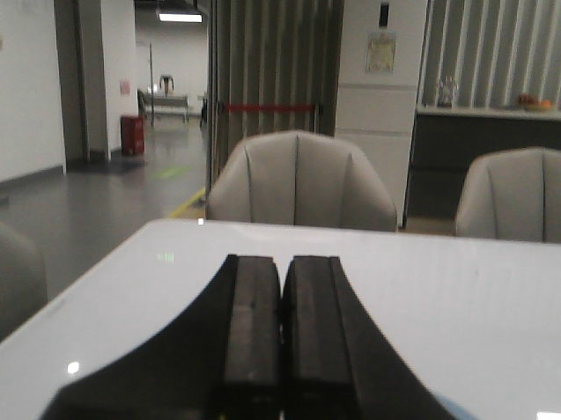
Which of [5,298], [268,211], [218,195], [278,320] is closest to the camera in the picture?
[278,320]

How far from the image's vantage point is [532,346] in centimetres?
52.0

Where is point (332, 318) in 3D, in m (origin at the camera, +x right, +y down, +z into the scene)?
(0.011, 0.022, 0.089)

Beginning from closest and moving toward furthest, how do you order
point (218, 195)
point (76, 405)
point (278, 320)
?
point (76, 405) < point (278, 320) < point (218, 195)

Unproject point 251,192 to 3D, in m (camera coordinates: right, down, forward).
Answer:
(-0.078, -0.047, 1.150)

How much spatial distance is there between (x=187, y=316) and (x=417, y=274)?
679 millimetres

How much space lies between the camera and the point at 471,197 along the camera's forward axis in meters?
1.019

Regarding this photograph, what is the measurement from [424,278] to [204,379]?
2.225ft

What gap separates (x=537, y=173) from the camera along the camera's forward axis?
3.481ft

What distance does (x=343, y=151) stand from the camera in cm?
117.8

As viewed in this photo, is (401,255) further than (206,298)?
Yes

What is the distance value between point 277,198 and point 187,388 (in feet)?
3.643

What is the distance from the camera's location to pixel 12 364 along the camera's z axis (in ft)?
1.484

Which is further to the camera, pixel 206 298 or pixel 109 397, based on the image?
pixel 206 298

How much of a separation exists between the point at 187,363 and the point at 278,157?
3.673ft

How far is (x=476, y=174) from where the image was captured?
1.057 metres

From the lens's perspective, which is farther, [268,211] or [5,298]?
[268,211]

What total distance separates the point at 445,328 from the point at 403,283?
0.133 metres

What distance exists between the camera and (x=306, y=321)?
88 millimetres

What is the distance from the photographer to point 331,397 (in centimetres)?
7.2

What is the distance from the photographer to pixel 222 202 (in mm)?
1079

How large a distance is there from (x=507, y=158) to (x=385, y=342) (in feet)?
3.778

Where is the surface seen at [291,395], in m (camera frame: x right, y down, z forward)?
(0.002, 0.030, 0.073)
